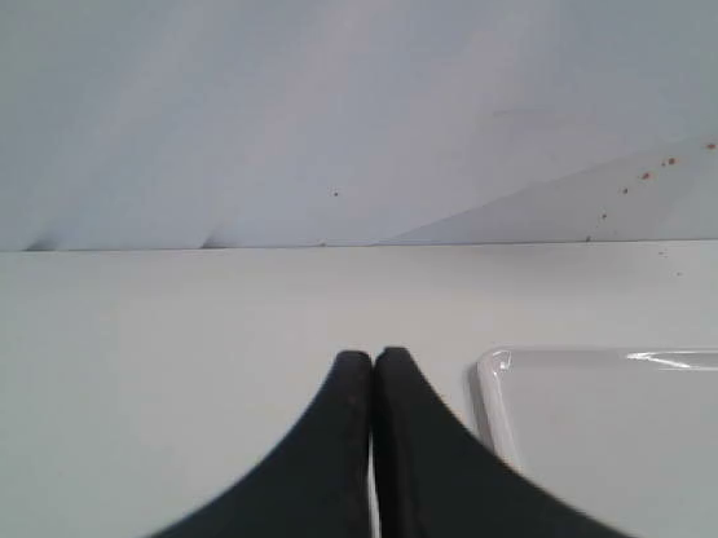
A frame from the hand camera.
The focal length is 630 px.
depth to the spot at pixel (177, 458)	419 mm.
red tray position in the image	Not in frame.
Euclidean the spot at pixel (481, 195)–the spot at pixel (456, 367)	252 mm.
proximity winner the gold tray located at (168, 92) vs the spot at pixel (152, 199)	No gold tray in view.
